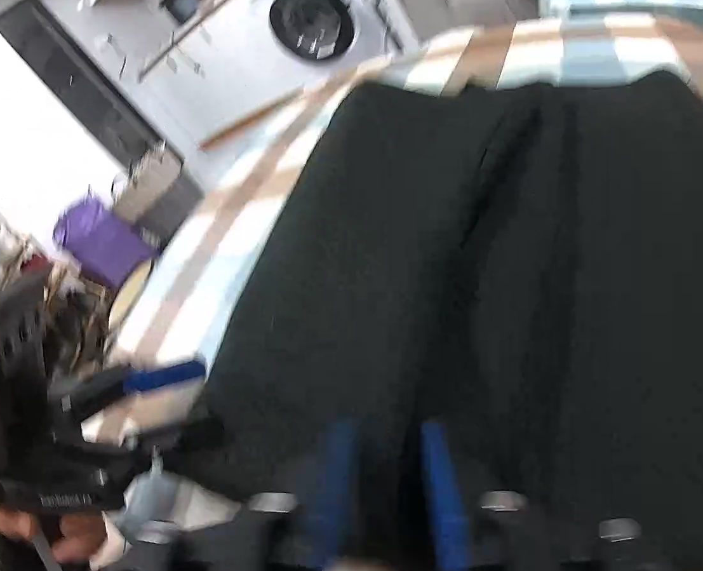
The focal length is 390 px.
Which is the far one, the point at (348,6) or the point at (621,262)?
the point at (348,6)
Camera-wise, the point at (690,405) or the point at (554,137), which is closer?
the point at (690,405)
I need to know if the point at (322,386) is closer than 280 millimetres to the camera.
yes
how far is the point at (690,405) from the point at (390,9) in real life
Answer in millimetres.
2198 millimetres
